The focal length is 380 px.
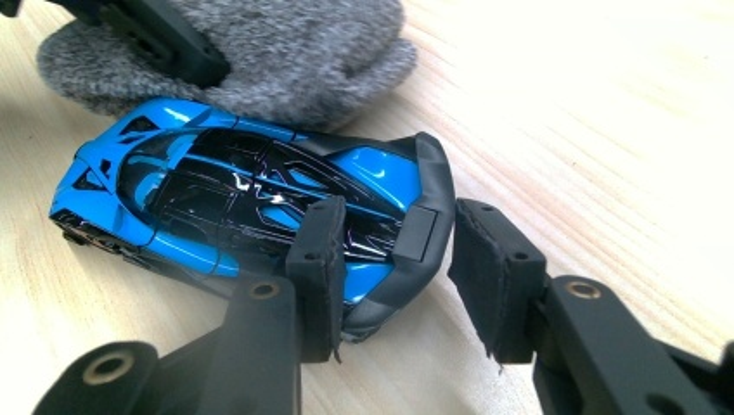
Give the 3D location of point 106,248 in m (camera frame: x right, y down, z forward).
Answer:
(-0.080, 0.013, 0.114)

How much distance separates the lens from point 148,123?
128 millimetres

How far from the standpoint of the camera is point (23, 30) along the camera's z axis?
0.782 feet

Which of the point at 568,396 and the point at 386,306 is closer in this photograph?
the point at 568,396

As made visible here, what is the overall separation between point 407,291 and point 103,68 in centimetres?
15.6

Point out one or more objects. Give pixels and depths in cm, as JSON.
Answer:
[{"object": "car", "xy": [225, 196], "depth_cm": 10.0}]

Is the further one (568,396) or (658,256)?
(658,256)

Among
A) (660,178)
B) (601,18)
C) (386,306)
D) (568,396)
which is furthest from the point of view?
(601,18)

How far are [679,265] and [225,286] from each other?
149mm

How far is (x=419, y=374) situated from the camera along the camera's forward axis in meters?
0.116

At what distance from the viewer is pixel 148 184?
10.8 centimetres

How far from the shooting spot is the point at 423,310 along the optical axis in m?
0.127

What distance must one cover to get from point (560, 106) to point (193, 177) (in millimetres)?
161

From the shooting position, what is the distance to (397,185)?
101mm

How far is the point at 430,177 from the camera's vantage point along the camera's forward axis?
0.100 m

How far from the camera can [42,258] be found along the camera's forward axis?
146mm

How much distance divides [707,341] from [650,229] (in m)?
0.040

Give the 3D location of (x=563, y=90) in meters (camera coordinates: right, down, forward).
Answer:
(0.095, -0.056, 0.181)
